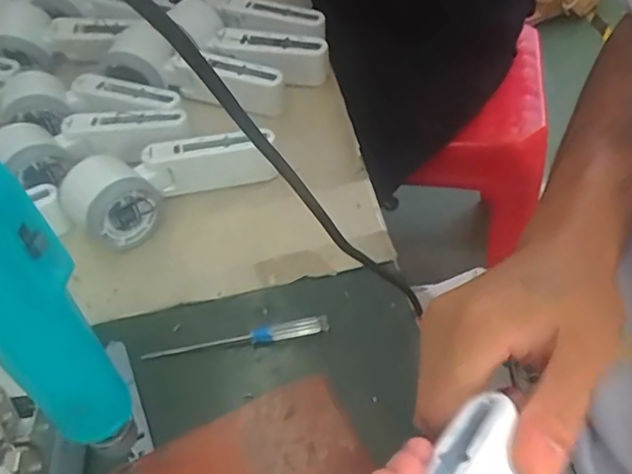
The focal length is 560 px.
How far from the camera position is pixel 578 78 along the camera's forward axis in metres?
1.75

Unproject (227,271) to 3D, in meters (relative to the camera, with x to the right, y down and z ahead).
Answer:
(-0.066, 0.026, 0.418)

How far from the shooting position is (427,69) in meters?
0.72

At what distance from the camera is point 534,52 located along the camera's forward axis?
2.779 feet

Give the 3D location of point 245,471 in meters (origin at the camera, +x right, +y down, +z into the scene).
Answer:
(-0.037, 0.122, 0.292)

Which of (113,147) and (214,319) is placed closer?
(214,319)

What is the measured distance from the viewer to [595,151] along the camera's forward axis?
343mm

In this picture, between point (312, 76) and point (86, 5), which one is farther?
point (86, 5)

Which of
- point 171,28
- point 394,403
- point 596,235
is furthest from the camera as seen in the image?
point 394,403

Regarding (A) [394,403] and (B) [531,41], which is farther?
(B) [531,41]

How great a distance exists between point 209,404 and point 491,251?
59.6 cm

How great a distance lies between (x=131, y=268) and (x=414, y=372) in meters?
0.22

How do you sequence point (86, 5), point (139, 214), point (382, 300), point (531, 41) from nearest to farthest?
point (382, 300) → point (139, 214) → point (86, 5) → point (531, 41)

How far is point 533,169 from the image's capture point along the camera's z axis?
0.77 meters

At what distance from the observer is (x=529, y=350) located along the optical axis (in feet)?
0.81

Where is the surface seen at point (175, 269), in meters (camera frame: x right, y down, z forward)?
(-0.107, 0.025, 0.426)

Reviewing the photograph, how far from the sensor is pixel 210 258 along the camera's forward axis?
42.6 cm

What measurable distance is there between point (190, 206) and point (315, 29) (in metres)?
0.21

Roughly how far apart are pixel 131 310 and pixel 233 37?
269mm

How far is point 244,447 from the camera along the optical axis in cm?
30.1

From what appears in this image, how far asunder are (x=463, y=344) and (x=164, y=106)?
13.63 inches

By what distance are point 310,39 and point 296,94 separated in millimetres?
51

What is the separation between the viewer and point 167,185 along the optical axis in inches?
17.82
